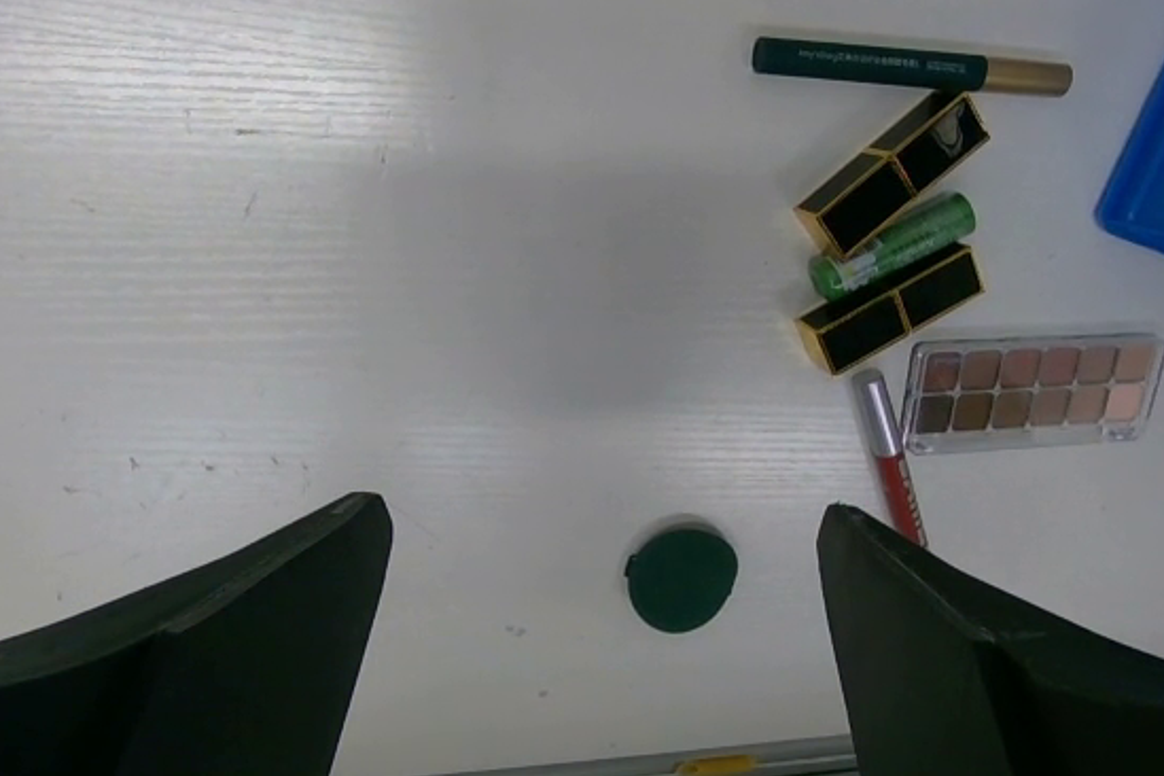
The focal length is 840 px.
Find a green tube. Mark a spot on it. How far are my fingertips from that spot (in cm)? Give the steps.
Where the fingertips would meet: at (597, 516), depth ≈ 14.9 cm
Green tube: at (893, 247), depth ≈ 33.4 cm
Ahead = object depth - fingertip depth = 33.4 - 14.9 = 18.5 cm
Right of the fingertips ≈ 11.1 cm
Down from the fingertips ≈ -8.7 cm
Distance = sqrt(ahead^2 + right^2 + down^2) = sqrt(18.5^2 + 11.1^2 + (-8.7)^2) = 23.3 cm
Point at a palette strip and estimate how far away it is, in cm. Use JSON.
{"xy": [1035, 391], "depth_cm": 39.0}
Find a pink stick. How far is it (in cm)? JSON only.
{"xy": [887, 463], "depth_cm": 38.6}
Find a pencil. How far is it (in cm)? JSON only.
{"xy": [908, 64], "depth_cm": 31.3}
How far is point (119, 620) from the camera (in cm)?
8.4
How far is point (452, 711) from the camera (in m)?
0.395
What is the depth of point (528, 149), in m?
0.307
